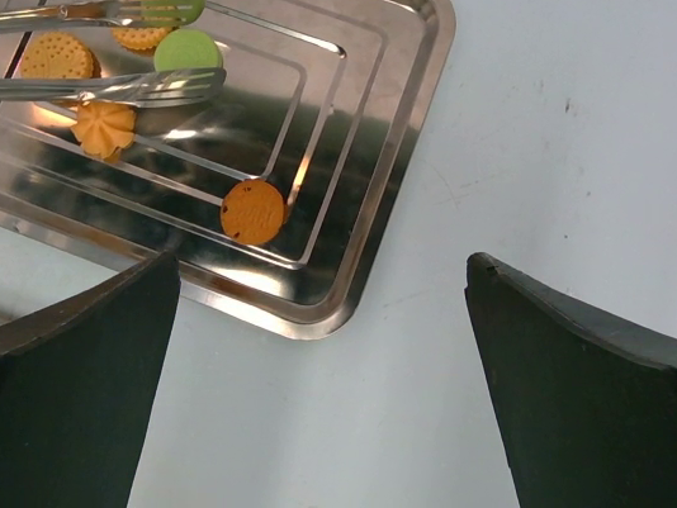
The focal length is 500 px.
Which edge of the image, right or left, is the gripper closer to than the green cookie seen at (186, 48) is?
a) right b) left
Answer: a) right
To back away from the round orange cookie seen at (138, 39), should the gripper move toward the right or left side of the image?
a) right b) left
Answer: a) right
